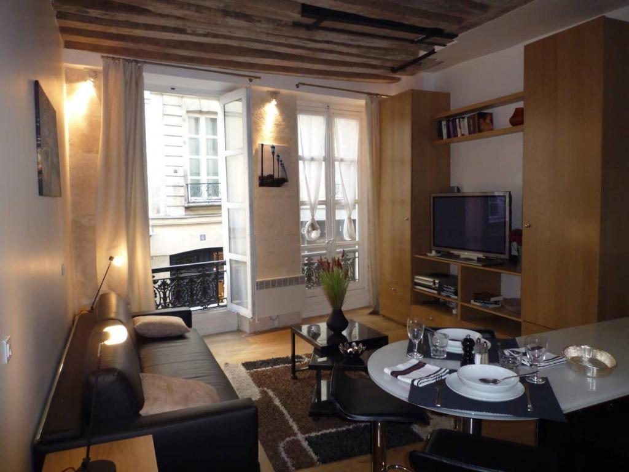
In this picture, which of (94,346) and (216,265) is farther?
(216,265)

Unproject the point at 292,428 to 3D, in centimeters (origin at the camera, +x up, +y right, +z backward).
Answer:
(-119, -14, -282)

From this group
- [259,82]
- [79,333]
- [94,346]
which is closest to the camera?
[94,346]

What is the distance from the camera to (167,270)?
4.91m

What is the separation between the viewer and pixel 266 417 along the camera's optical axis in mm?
2953

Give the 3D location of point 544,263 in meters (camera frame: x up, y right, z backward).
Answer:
(-0.21, 1.75, -3.45)

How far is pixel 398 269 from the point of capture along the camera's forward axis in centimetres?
502

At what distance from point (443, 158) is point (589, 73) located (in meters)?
1.89

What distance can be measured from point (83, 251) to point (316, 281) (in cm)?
263

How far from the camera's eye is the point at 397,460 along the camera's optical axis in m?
2.48

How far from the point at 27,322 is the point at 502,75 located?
4.26 meters

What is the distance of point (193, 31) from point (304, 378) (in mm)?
2830

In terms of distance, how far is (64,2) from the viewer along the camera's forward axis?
294cm

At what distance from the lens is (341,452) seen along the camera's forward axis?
101 inches

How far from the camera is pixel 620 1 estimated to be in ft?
10.6

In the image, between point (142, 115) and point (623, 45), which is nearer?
point (623, 45)

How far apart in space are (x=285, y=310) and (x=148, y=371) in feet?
7.29

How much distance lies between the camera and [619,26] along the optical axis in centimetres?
305

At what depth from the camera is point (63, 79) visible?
3.67 m

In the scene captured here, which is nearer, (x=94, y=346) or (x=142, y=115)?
(x=94, y=346)

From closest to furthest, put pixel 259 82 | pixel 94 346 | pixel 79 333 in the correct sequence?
pixel 94 346
pixel 79 333
pixel 259 82

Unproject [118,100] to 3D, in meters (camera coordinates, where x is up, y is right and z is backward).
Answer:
(1.17, -1.70, -3.92)

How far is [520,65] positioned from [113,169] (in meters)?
3.72
